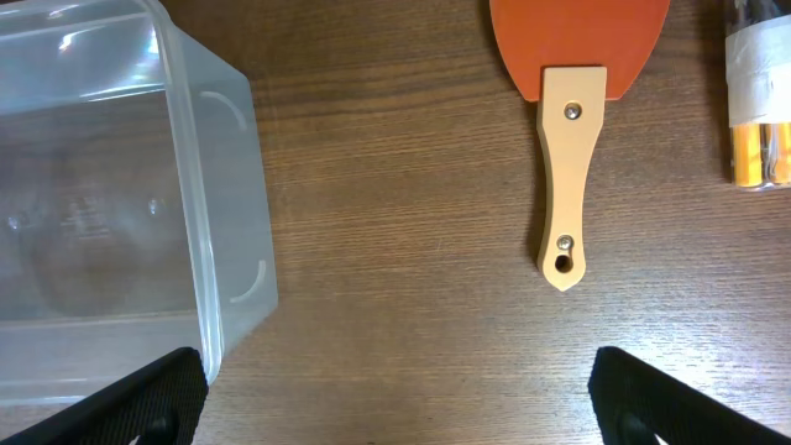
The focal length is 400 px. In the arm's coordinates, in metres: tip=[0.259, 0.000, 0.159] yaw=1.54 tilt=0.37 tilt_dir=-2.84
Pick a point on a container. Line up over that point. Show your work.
Container: at (139, 260)
Going straight down, the gripper lands at: (426, 254)
Gap right in the image ≈ -0.212 m
Gap up in the image ≈ -0.011 m
Image right, in the arm's axes = (cos(yaw), sin(yaw)) = (cos(1.54), sin(1.54)) = (0.031, 1.000)
Image up, in the arm's axes = (-sin(yaw), cos(yaw)) = (-1.000, 0.031)
Move = gap right * image right + gap up * image up = -0.212 * (0.031, 1.000) + (-0.011) * (-1.000, 0.031) = (0.004, -0.212) m
Target = tip + move = (0.259, 0.000) + (0.004, -0.212) = (0.263, -0.212) m
Length of the move = sqrt(0.004^2 + (-0.212)^2) = 0.212 m
Lined up to begin with (within 0.02 m)? 0.212 >= 0.02, so no
